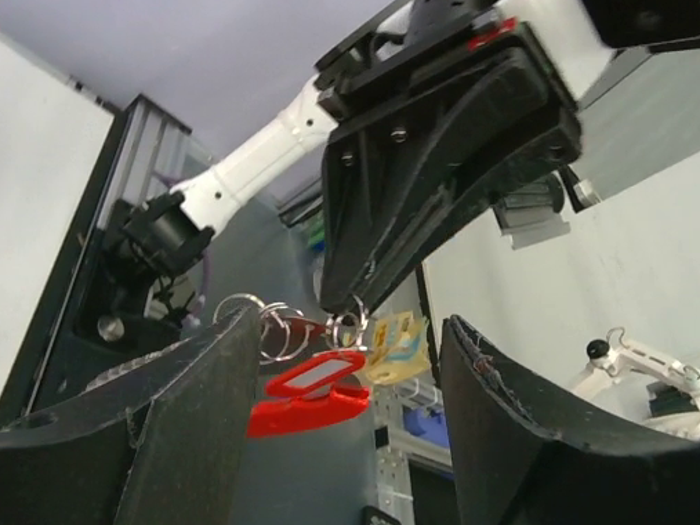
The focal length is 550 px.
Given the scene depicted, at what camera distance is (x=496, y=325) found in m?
2.522

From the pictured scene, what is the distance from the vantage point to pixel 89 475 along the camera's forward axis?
2.44 inches

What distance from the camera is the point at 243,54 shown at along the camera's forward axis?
0.757m

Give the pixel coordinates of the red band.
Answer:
(314, 391)

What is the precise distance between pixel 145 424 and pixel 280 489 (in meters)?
0.657

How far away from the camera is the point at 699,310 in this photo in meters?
2.034

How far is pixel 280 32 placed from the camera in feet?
2.412

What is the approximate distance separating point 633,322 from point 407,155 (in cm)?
226.1

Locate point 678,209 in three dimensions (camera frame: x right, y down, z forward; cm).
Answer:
(140.7, -22.8, 226.3)

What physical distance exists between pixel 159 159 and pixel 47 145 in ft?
0.517

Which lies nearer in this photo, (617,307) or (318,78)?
(318,78)

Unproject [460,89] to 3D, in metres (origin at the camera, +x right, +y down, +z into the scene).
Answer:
(0.040, -0.063, 0.196)

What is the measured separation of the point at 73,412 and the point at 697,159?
109.53 inches

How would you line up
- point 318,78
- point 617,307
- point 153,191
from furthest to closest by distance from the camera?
point 617,307 > point 153,191 > point 318,78

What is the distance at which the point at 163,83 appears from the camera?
2.575 feet

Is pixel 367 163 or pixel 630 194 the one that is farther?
pixel 630 194

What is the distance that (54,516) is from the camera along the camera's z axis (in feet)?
0.190

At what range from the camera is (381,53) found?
1.651 ft
